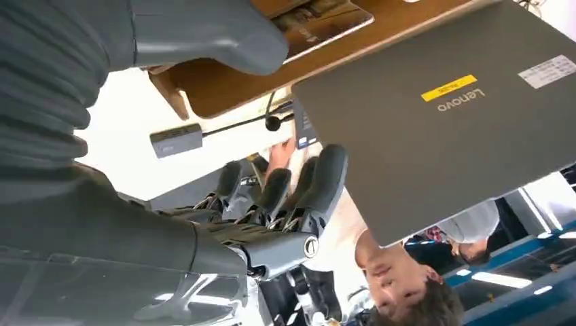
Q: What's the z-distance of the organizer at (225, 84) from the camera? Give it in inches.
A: The depth is 6.5 inches.
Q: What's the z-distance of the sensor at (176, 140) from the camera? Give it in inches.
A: The depth is 16.5 inches.
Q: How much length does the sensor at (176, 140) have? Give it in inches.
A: Best guess, 2.8 inches.
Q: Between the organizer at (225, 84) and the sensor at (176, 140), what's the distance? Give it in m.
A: I'd say 0.282 metres.
